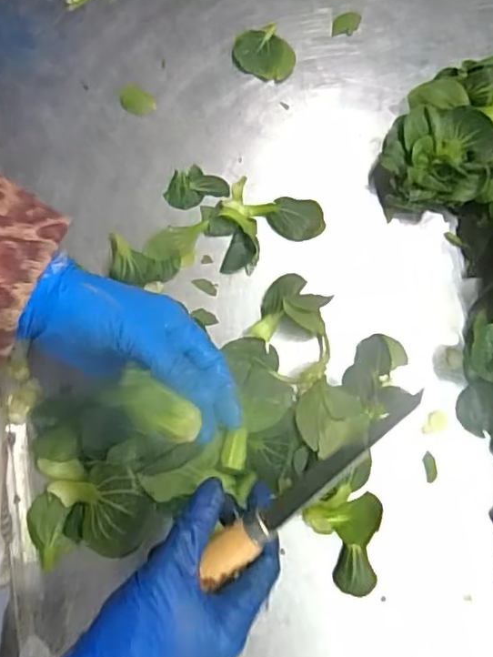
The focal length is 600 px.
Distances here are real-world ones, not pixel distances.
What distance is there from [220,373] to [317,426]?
111 millimetres

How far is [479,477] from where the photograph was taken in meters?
0.48

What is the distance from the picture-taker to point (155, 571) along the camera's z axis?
0.34 m

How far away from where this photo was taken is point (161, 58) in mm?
511

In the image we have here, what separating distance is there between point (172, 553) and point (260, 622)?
0.15 metres

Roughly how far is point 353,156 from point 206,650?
1.235 ft

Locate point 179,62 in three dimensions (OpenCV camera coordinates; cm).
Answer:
(-6.2, -24.6, 51.1)

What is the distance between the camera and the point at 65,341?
0.34 m

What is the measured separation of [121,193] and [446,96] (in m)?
0.28

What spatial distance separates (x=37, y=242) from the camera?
32.7 centimetres

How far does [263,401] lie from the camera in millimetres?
460

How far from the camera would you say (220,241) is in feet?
1.62

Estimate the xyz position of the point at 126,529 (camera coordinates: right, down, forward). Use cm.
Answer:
(-8.3, 12.8, 43.3)

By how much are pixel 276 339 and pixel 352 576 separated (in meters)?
0.17

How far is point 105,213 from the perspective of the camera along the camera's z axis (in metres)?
0.49

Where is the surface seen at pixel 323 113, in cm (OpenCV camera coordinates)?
(6.7, -19.8, 51.8)

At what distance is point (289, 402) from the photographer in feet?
1.53
